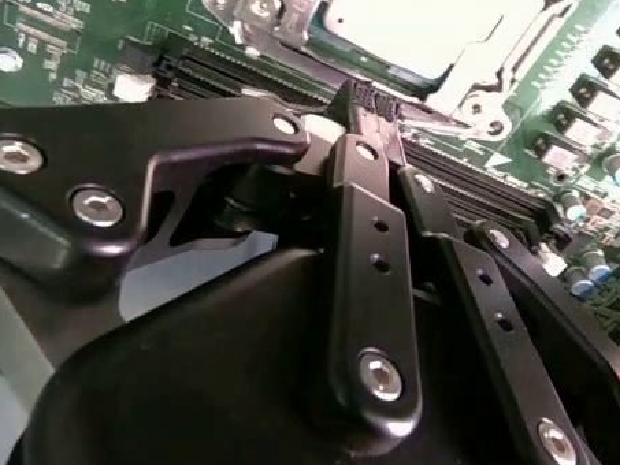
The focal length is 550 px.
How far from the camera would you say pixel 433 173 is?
179 mm

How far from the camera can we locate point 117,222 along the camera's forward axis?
0.074m

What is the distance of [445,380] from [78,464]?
53 millimetres

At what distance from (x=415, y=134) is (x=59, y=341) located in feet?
0.433

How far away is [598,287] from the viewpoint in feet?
0.704

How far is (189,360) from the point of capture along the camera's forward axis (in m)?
0.067

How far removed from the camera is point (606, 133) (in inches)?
6.64

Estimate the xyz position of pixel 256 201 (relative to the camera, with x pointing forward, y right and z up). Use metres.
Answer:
(0.114, -0.011, 0.007)

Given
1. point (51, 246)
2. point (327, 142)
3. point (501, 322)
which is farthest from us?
point (327, 142)

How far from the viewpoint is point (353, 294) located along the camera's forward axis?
3.10 inches

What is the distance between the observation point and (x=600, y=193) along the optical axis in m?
0.186

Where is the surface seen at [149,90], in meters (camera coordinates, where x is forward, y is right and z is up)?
(0.153, -0.045, 0.040)

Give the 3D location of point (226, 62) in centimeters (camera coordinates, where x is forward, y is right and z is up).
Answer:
(16.0, -2.5, 5.1)

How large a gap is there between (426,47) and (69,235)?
0.114 meters

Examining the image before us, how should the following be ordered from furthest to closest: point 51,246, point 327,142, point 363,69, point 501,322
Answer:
1. point 363,69
2. point 327,142
3. point 501,322
4. point 51,246

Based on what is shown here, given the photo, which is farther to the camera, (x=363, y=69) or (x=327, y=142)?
(x=363, y=69)

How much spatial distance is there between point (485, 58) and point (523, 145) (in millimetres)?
38

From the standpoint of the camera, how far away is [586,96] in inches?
6.24

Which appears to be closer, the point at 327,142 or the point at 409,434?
the point at 409,434

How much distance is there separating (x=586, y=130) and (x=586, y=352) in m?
0.087

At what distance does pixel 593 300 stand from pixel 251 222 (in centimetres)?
16.8

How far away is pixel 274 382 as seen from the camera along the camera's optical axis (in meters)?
0.070

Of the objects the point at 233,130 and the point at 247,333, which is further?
the point at 233,130
